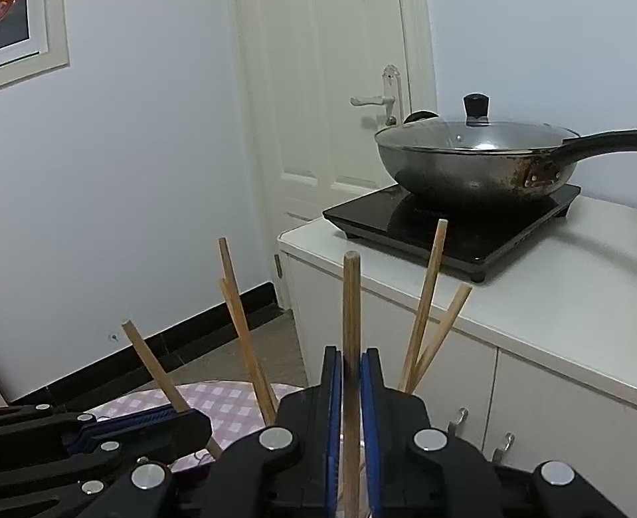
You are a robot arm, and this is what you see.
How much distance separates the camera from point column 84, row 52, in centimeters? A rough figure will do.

Point column 84, row 52 sits about 120 cm away.

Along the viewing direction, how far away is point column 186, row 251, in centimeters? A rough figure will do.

167 cm or so.

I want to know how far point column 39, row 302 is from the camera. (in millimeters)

It's 1334 mm away.

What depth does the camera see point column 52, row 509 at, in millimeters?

Estimated at 72 mm.

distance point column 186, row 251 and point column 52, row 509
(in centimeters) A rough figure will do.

Roughly 168 cm in a straight line.

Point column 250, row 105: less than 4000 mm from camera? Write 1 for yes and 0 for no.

1

